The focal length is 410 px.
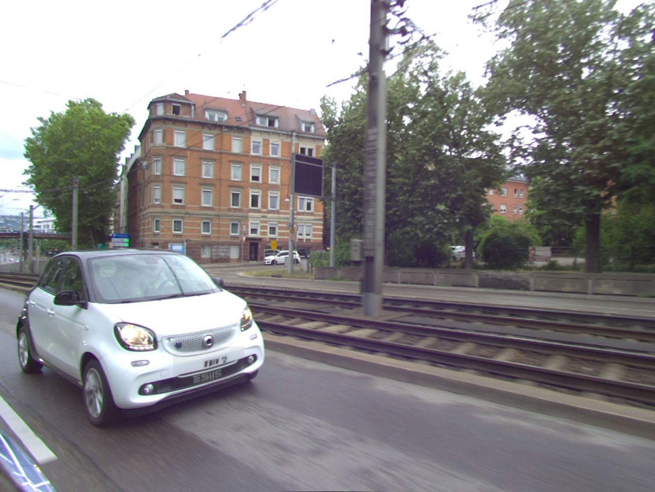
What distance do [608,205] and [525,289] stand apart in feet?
14.8

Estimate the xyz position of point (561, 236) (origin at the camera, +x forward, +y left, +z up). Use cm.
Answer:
(4476, -2578, 100)

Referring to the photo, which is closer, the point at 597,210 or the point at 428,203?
the point at 597,210

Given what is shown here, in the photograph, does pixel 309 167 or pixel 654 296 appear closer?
pixel 654 296

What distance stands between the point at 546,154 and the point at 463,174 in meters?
3.99

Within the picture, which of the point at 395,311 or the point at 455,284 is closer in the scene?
the point at 395,311

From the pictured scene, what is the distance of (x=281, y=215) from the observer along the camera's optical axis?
53136 mm

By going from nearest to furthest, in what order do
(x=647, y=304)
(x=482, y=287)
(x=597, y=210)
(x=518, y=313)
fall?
(x=518, y=313)
(x=647, y=304)
(x=597, y=210)
(x=482, y=287)

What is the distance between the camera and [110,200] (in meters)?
54.5

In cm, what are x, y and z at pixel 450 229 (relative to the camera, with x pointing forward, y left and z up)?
(2144, -645, 83)

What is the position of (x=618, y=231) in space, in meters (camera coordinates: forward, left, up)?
(22.01, -15.83, 0.74)

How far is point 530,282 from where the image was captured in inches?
680

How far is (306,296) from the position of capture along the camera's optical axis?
555 inches

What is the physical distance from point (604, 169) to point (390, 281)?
10.8 meters

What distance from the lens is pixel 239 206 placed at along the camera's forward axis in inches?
2024

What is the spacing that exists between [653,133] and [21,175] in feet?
217

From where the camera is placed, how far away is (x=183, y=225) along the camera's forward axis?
49.1m

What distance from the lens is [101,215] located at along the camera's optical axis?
5617 cm

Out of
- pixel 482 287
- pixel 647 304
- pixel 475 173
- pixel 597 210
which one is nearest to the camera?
pixel 647 304

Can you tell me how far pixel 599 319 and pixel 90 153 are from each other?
59762 mm

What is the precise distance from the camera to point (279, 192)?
174ft

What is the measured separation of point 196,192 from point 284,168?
11475 mm

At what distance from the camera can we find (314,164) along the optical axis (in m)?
25.5
